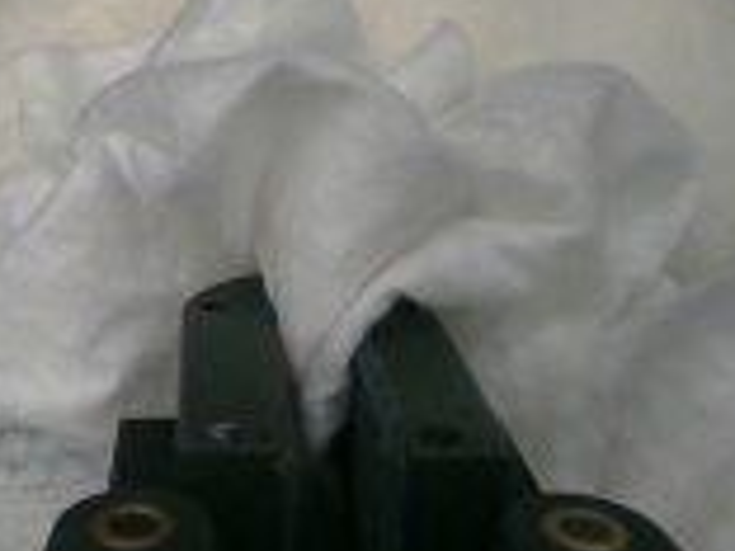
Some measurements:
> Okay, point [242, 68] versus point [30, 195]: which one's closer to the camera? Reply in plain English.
That would be point [242, 68].
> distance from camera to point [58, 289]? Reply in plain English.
About 10.4 cm.
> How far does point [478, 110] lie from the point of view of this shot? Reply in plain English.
Roughly 11.6 cm.
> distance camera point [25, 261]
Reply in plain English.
10.4 cm.
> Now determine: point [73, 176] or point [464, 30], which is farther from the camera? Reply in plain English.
That would be point [464, 30].
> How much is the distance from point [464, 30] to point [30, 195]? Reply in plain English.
Roughly 6.1 cm.
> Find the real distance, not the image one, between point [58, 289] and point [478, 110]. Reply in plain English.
About 5.0 cm.
